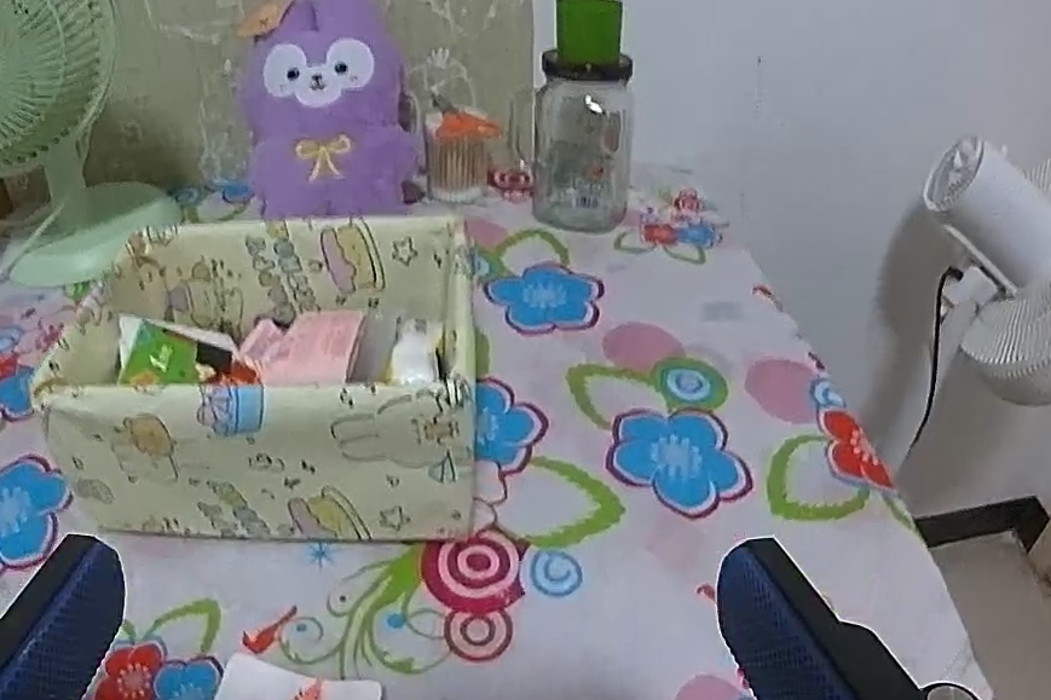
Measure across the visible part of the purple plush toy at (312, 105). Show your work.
Actual size: about 13.3 cm
Opposite edges: (245, 113), (401, 95)
Size in pixels = sqrt((401 - 245)^2 + (113 - 95)^2) = 157 px
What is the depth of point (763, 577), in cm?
9.8
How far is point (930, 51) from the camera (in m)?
0.62
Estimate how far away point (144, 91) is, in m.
0.68
